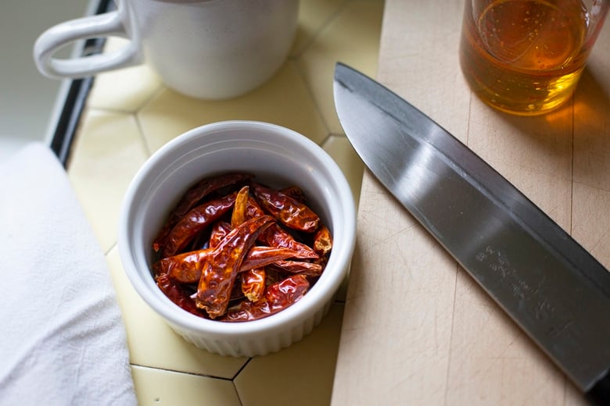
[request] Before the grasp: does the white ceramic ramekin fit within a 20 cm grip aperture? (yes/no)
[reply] Yes
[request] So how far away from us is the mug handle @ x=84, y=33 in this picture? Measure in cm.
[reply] 43
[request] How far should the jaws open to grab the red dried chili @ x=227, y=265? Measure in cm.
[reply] 1
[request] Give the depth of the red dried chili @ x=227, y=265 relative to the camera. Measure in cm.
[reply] 38
